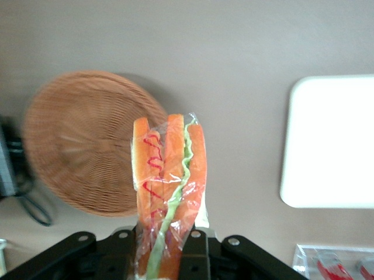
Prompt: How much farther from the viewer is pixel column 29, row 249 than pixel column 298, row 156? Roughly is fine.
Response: approx. 139mm

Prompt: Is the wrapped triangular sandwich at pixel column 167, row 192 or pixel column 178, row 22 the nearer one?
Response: the wrapped triangular sandwich at pixel column 167, row 192

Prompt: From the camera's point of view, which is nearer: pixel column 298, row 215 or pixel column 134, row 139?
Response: pixel column 134, row 139

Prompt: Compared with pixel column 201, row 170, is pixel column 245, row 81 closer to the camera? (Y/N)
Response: N

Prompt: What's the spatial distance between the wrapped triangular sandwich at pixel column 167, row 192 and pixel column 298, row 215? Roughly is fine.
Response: approx. 468mm

